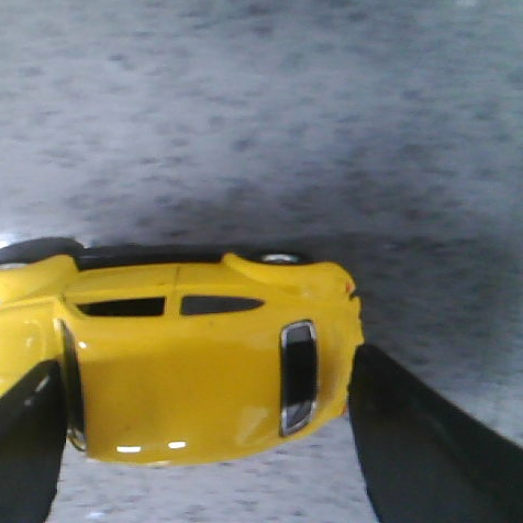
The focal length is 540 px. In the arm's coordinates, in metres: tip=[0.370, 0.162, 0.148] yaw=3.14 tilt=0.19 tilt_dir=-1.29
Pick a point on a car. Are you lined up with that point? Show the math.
Car: pixel (198, 353)
Spot straight below the gripper: (217, 395)
Offset right in the image ≈ -0.003 m
Offset up in the image ≈ 0.012 m
Image right, in the arm's axes = (cos(yaw), sin(yaw)) = (cos(3.14), sin(3.14)) = (-1.000, 0.002)
Image up, in the arm's axes = (-sin(yaw), cos(yaw)) = (-0.002, -1.000)
Move = offset right · image right + offset up · image up = -0.003 · (-1.000, 0.002) + 0.012 · (-0.002, -1.000) = (0.003, -0.012) m
Target = tip + move = (0.370, 0.162) + (0.003, -0.012) = (0.373, 0.150) m
Length of the move = √(0.003² + (-0.012)²) = 0.012 m
Lined up (within 0.02 m)? 0.012 < 0.02, so yes
